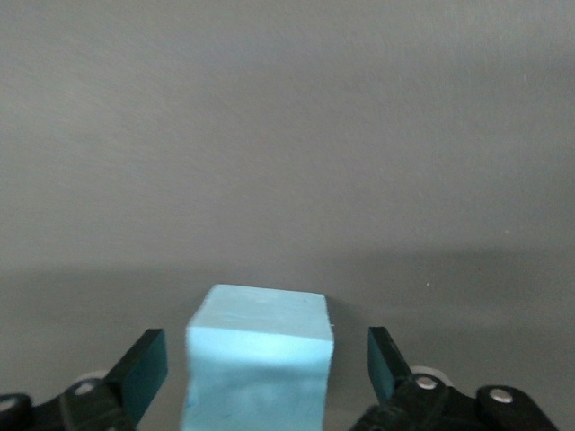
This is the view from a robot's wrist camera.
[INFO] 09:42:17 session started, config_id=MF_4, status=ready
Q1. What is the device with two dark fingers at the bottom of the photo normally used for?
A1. It is normally used for grasping and holding objects.

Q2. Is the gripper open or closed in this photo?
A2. The gripper is open.

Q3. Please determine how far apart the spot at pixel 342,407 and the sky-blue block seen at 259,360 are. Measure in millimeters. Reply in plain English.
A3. 88 millimeters or so.

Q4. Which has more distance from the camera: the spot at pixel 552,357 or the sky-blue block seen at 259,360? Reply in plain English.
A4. the spot at pixel 552,357

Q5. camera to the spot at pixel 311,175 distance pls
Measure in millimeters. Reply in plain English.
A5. Depth: 188 millimeters.

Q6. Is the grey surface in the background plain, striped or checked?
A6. Plain

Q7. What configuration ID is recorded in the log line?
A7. MF_4

